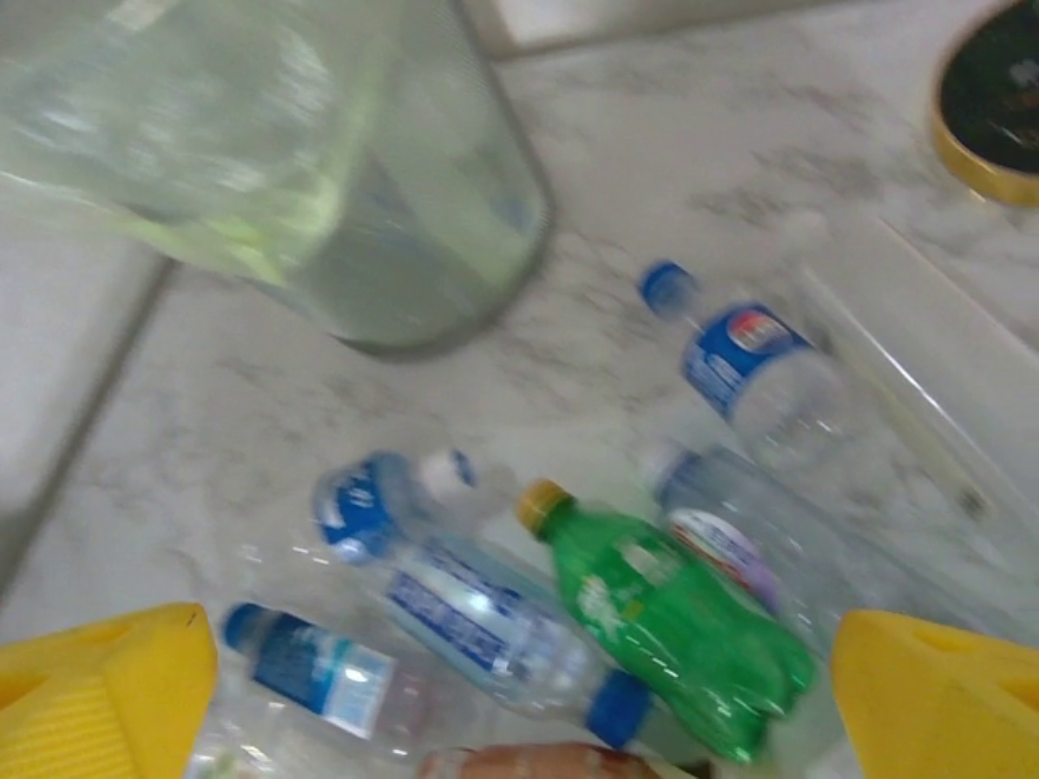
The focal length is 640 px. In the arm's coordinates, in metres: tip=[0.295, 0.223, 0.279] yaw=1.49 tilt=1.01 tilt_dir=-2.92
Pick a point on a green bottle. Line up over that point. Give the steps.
Green bottle: at (672, 620)
Spot straight below the gripper: (745, 712)
Offset right in the image: about -0.023 m
Offset up in the image: about 0.037 m
Image right, in the arm's axes = (cos(yaw), sin(yaw)) = (cos(1.49), sin(1.49)) = (0.081, 0.997)
Image up, in the arm's axes = (-sin(yaw), cos(yaw)) = (-0.997, 0.081)
Move = offset right * image right + offset up * image up = -0.023 * (0.081, 0.997) + 0.037 * (-0.997, 0.081) = (-0.039, -0.020) m
Goal = tip + move = (0.295, 0.223) + (-0.039, -0.020) = (0.256, 0.203) m
Distance to move = sqrt((-0.039)^2 + (-0.020)^2) = 0.044 m
Lined up already (within 0.02 m)? 0.044 >= 0.02, so no
